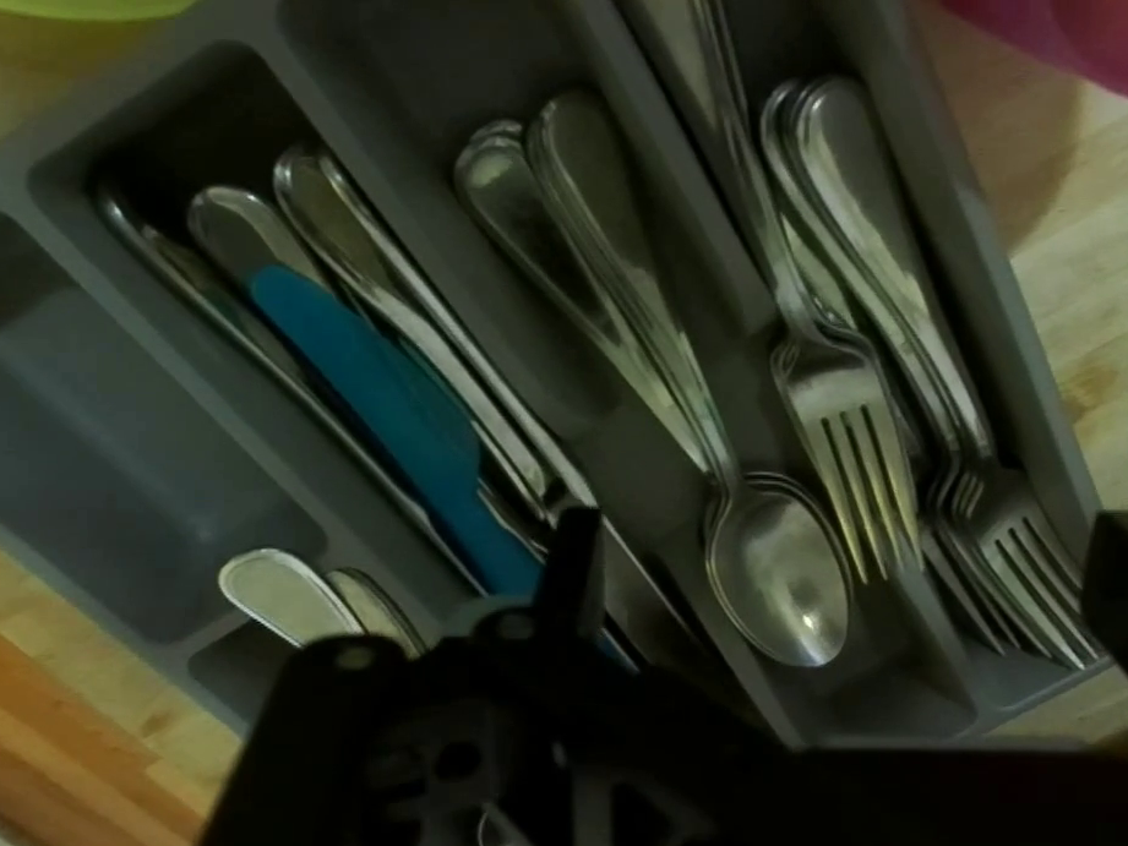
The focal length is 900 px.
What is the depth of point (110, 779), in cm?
149.8
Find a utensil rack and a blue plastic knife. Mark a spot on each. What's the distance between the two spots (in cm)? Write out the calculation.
Utensil rack: at (83, 410), depth ≈ 25.2 cm
Blue plastic knife: at (390, 404), depth ≈ 24.0 cm
Difference in the image plane ≈ 8.9 cm
Depth difference = 25.2 − 24.0 = 1.2 cm
Total distance = √(difference in the image plane² + depth difference²) = √(8.9² + 1.2²) = 9.0 cm
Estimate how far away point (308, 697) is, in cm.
10.0
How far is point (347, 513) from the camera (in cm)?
24.0
